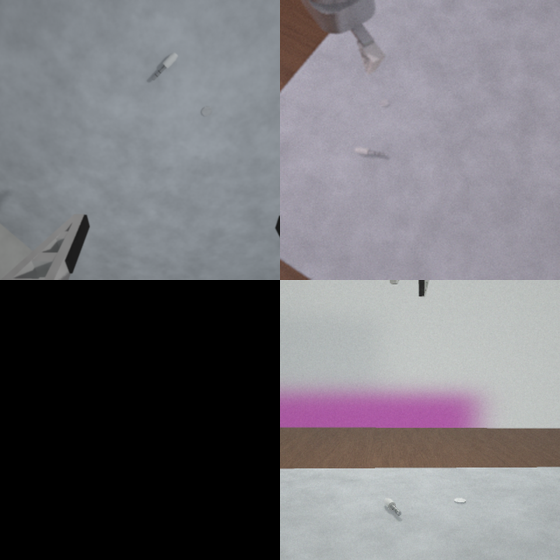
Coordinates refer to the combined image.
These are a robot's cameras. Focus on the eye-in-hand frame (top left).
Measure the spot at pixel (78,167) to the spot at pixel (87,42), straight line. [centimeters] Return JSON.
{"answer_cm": 24}
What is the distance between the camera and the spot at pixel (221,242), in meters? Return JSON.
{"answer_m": 0.54}
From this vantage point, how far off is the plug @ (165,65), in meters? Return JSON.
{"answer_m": 0.34}
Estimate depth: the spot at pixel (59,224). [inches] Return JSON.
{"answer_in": 22}
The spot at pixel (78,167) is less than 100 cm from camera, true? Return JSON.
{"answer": true}
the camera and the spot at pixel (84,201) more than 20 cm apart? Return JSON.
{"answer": true}
